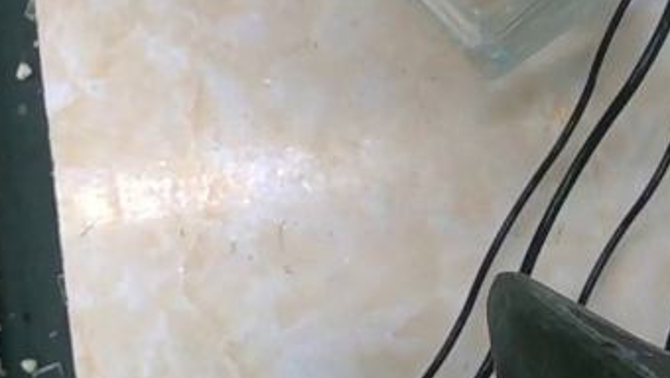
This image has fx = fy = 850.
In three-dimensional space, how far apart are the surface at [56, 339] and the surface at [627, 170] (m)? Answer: Roughly 0.240 meters
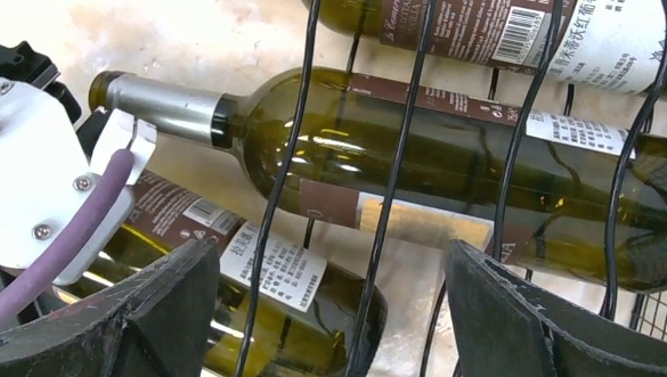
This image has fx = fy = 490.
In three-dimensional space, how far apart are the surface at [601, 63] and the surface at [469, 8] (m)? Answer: Roughly 0.063 meters
